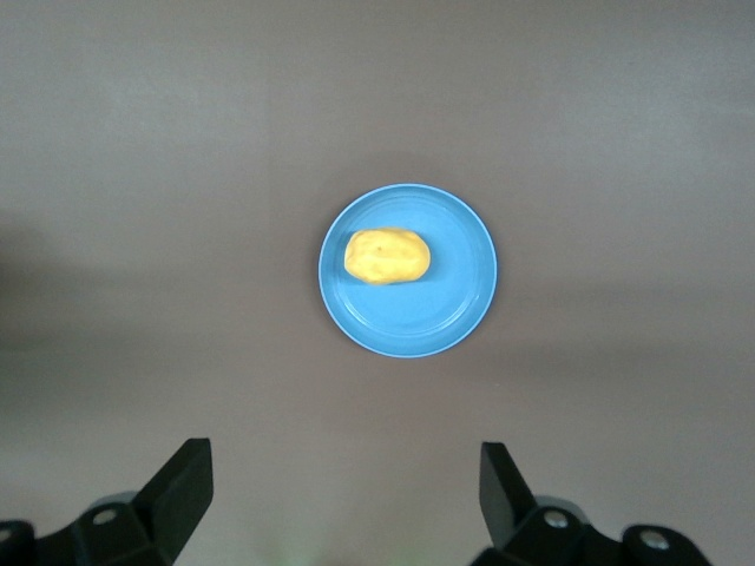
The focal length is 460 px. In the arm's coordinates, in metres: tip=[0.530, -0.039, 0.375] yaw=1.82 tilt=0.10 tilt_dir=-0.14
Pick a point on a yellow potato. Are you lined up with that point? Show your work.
Yellow potato: at (381, 256)
Going straight down, the gripper lands at: (378, 278)
Gap right in the picture ≈ 0.004 m
Gap up in the picture ≈ 0.024 m
Picture right, in the arm's axes = (cos(yaw), sin(yaw)) = (cos(1.82), sin(1.82)) = (-0.247, 0.969)
Picture up, in the arm's axes = (-sin(yaw), cos(yaw)) = (-0.969, -0.247)
Move = gap right × picture right + gap up × picture up = 0.004 × (-0.247, 0.969) + 0.024 × (-0.969, -0.247) = (-0.024, -0.002) m
New position = tip + move = (0.530, -0.039) + (-0.024, -0.002) = (0.506, -0.041) m
Length of the move = √((-0.024)² + (-0.002)²) = 0.024 m
Lined up (within 0.02 m)? 0.024 ≥ 0.02, so no
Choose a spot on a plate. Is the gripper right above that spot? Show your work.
Plate: at (415, 318)
Going straight down, the gripper lands at: (378, 278)
Gap right in the picture ≈ 0.042 m
Gap up in the picture ≈ -0.060 m
Picture right, in the arm's axes = (cos(yaw), sin(yaw)) = (cos(1.82), sin(1.82)) = (-0.247, 0.969)
Picture up, in the arm's axes = (-sin(yaw), cos(yaw)) = (-0.969, -0.247)
Move = gap right × picture right + gap up × picture up = 0.042 × (-0.247, 0.969) + (-0.060) × (-0.969, -0.247) = (0.048, 0.056) m
New position = tip + move = (0.530, -0.039) + (0.048, 0.056) = (0.578, 0.017) m
Length of the move = √(0.048² + 0.056²) = 0.074 m
Lined up (within 0.02 m)? 0.074 ≥ 0.02, so no
